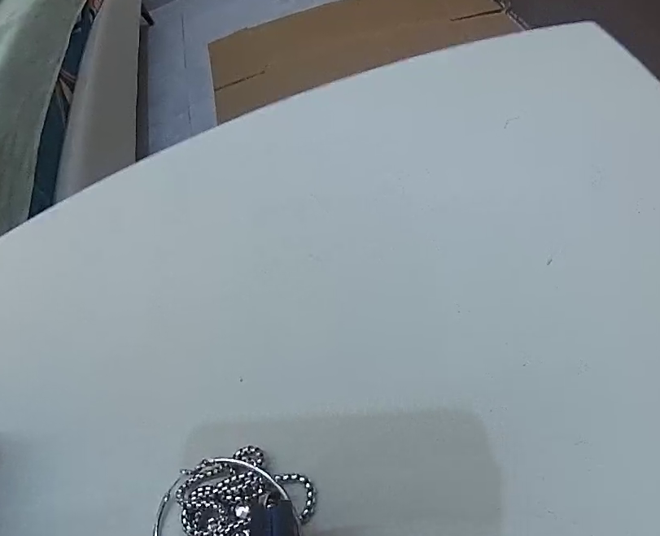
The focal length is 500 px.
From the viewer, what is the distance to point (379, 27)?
105.5 cm

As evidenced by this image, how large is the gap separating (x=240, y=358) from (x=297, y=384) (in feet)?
0.075

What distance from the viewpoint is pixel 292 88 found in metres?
0.991

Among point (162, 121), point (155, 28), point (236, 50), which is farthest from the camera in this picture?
point (155, 28)

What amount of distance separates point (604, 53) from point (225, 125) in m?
0.190

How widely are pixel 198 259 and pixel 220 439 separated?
0.074 metres

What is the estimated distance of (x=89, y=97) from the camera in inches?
27.65

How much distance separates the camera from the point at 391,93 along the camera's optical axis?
0.709ft

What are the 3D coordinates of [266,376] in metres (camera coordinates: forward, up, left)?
(0.156, -0.035, 0.020)

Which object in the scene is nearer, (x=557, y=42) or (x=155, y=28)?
(x=557, y=42)

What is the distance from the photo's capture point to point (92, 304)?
0.193m

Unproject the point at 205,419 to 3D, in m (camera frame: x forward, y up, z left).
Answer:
(0.153, -0.048, 0.040)

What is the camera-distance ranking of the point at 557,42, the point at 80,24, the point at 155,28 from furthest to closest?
1. the point at 155,28
2. the point at 80,24
3. the point at 557,42

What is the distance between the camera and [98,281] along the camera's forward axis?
20.0cm

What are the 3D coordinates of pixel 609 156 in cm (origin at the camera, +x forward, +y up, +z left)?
(17.0, 4.9, -10.8)

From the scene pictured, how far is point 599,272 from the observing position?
5.79 inches

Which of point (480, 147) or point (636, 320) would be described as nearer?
point (636, 320)

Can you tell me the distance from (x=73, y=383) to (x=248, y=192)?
0.343 feet

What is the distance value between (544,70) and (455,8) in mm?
1014

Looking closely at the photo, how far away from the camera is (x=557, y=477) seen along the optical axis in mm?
118

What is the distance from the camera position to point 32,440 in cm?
16.4
